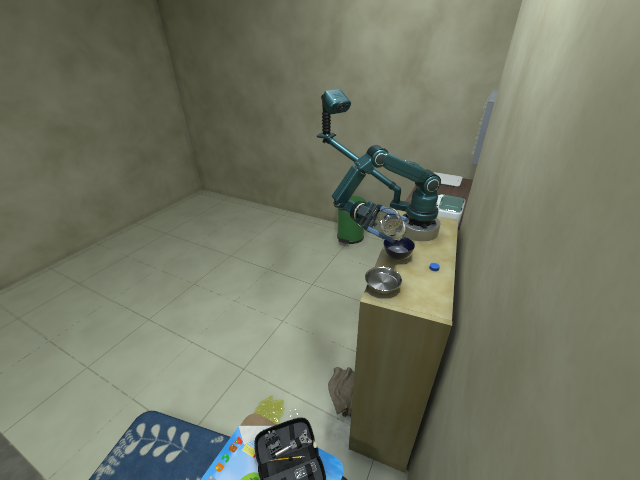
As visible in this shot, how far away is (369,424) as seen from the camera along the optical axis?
122.5cm

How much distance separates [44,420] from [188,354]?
688 millimetres

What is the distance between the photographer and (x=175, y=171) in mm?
3418

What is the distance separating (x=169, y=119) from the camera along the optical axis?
10.502 feet

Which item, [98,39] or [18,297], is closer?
[18,297]

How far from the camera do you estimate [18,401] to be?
160.9 centimetres

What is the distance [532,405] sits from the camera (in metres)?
0.284

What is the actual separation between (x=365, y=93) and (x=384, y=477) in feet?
7.730

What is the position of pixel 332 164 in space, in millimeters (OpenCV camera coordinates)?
(112, -678, 2788)

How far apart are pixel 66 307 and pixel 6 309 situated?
0.412m

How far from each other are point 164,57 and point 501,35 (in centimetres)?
287.7

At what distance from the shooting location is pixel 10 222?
228.2 centimetres

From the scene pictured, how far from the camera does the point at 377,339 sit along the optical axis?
95.1 centimetres

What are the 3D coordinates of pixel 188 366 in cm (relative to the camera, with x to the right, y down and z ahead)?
(-74.8, 72.0, 176.5)

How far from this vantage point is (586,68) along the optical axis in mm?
324

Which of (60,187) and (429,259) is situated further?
(60,187)

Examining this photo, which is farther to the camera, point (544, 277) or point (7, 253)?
point (7, 253)

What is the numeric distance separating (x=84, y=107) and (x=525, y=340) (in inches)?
128.69

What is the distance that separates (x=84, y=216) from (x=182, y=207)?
0.904 meters

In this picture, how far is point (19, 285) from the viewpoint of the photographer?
7.775 ft

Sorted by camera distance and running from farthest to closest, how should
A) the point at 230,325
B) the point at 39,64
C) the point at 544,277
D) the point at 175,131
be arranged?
the point at 175,131, the point at 39,64, the point at 230,325, the point at 544,277

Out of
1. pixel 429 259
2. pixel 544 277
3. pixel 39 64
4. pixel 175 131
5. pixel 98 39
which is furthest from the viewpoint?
pixel 175 131

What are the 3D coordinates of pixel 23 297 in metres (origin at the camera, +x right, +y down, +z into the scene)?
(-2.158, 0.419, 2.259)
